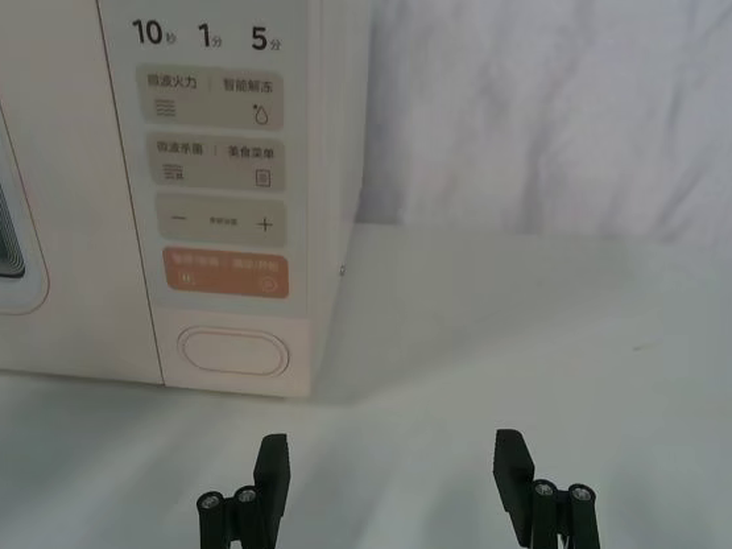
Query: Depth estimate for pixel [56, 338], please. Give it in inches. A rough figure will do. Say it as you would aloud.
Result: eleven inches
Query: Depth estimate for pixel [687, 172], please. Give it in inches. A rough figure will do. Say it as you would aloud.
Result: twenty-two inches
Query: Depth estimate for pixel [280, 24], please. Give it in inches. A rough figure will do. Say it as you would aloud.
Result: seven inches
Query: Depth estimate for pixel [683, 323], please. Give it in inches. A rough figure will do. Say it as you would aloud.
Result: fifteen inches
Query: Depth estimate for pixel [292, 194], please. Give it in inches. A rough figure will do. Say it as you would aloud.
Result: nine inches
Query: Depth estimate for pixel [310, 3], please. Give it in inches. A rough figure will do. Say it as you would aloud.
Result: seven inches
